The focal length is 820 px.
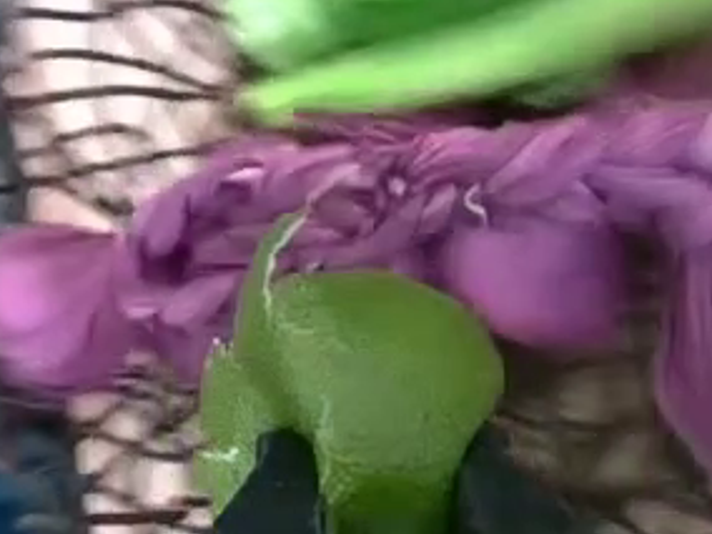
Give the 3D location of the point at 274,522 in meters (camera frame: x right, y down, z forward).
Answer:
(-0.008, 0.024, 0.075)

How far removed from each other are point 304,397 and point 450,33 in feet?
0.481

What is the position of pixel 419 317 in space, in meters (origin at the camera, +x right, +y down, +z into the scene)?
(0.007, 0.006, 0.101)

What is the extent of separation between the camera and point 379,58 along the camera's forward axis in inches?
8.91

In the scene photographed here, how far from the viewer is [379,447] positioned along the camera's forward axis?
92 millimetres

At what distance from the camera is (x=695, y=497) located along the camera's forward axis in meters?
0.218

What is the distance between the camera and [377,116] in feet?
0.756

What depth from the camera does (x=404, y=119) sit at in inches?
9.03

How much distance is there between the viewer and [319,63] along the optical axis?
0.784 feet

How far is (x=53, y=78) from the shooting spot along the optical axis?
42.5cm

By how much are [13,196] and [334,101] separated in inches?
9.71

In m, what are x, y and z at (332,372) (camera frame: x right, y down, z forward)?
(-0.003, 0.013, 0.096)

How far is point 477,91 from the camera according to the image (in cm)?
21.4

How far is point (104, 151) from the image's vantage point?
1.288ft
